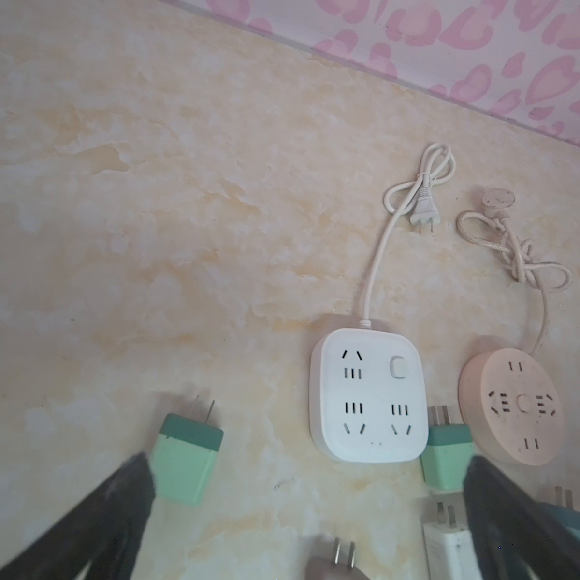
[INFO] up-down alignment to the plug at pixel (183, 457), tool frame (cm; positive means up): -10
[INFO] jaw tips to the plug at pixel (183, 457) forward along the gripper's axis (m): 0.08
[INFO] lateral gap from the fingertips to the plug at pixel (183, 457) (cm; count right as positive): -8
